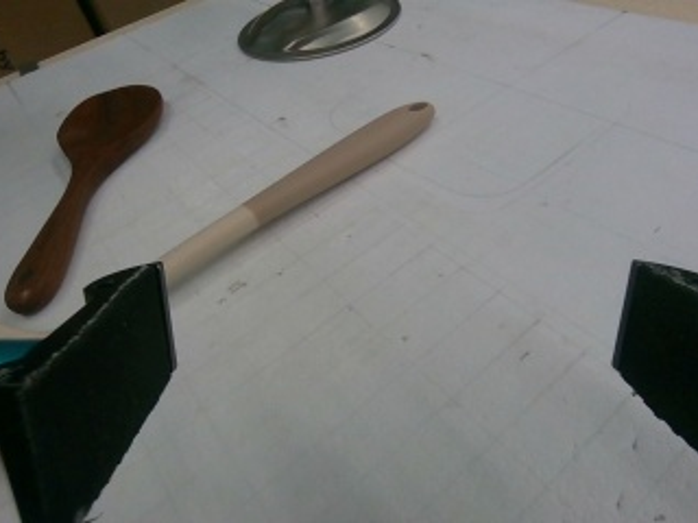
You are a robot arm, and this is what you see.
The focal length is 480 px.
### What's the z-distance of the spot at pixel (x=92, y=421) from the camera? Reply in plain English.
From the viewpoint of this photo, the spot at pixel (x=92, y=421) is 6.5 centimeters away.

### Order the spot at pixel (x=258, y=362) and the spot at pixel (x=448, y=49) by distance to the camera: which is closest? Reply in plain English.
For the spot at pixel (x=258, y=362) versus the spot at pixel (x=448, y=49), closer to the camera is the spot at pixel (x=258, y=362).

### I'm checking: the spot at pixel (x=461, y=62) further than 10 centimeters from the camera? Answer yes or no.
Yes

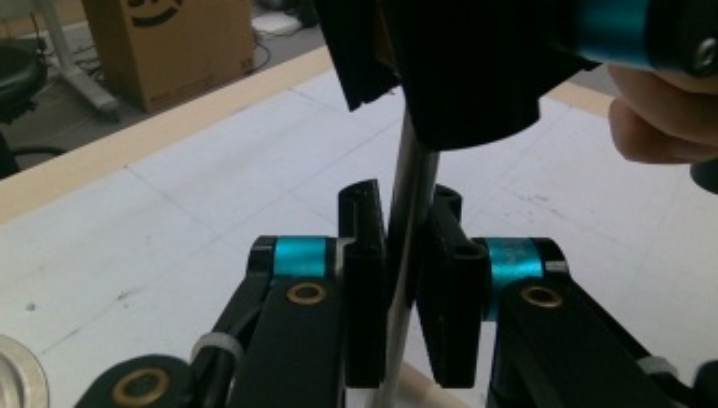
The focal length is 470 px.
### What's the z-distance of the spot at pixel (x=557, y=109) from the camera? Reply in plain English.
From the viewpoint of this photo, the spot at pixel (x=557, y=109) is 52.9 centimeters away.

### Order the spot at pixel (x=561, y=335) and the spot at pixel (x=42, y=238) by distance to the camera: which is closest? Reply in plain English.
For the spot at pixel (x=561, y=335) versus the spot at pixel (x=42, y=238), closer to the camera is the spot at pixel (x=561, y=335).

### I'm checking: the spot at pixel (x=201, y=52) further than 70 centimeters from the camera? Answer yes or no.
Yes

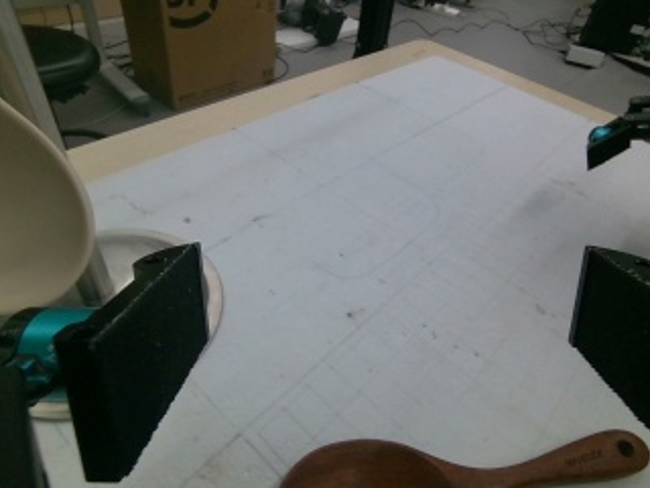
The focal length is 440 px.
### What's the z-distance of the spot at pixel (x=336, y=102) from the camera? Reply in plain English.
From the viewpoint of this photo, the spot at pixel (x=336, y=102) is 53.7 centimeters away.

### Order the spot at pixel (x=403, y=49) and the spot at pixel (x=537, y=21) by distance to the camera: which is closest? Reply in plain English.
For the spot at pixel (x=403, y=49) versus the spot at pixel (x=537, y=21), closer to the camera is the spot at pixel (x=403, y=49).

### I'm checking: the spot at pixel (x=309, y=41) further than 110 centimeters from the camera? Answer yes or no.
Yes

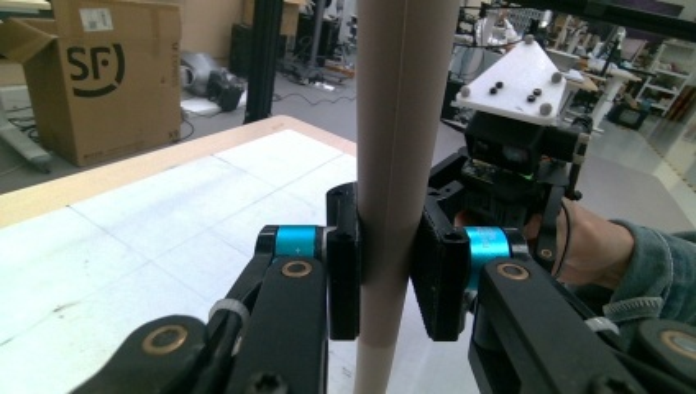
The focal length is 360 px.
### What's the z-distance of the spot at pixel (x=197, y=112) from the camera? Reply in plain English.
From the viewpoint of this photo, the spot at pixel (x=197, y=112) is 227.0 centimeters away.

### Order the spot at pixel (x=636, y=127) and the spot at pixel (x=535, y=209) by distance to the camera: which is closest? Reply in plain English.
For the spot at pixel (x=636, y=127) versus the spot at pixel (x=535, y=209), closer to the camera is the spot at pixel (x=535, y=209).

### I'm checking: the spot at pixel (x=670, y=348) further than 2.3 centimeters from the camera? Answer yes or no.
Yes

